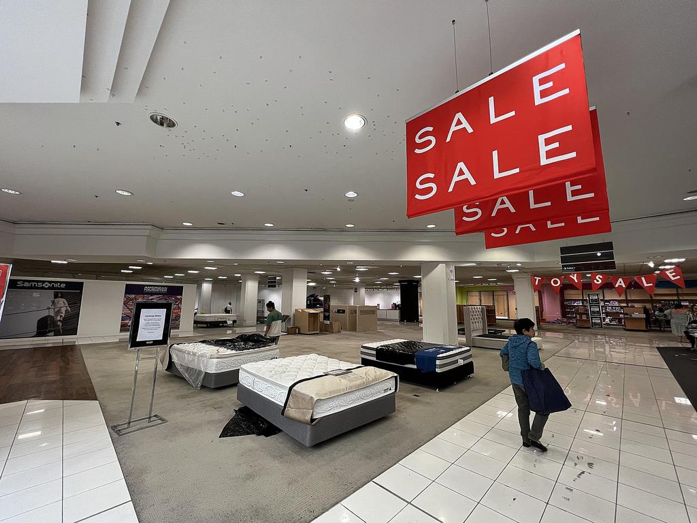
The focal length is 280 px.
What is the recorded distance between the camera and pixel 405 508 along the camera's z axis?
2.04 meters

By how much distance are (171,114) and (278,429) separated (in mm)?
3680

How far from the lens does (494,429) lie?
3.33 meters

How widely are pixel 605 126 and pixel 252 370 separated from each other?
509 centimetres

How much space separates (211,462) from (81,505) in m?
0.87

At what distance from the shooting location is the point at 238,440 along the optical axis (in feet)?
9.84

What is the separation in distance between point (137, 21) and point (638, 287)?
23885 millimetres

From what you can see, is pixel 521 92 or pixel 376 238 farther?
pixel 376 238

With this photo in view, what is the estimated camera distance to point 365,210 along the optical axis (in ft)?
20.3

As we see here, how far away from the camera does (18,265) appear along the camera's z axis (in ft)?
39.6

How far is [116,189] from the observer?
16.6 ft

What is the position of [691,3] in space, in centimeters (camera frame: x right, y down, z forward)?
(218, -164, 180)

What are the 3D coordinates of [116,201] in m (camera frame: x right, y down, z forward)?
(-4.70, -1.20, 5.70)

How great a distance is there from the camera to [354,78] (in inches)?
97.8

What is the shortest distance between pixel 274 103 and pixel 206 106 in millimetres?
700

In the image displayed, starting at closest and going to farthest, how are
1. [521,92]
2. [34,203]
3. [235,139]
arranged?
[521,92] < [235,139] < [34,203]

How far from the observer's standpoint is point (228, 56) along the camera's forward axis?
88.0 inches

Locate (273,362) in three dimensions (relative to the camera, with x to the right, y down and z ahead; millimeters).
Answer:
(-1095, 1486, 4145)

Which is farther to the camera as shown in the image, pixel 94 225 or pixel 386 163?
pixel 94 225

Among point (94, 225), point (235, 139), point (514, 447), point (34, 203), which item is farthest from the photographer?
point (94, 225)

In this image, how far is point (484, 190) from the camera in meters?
1.56

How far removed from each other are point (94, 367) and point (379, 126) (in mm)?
7488

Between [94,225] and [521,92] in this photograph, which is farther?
[94,225]
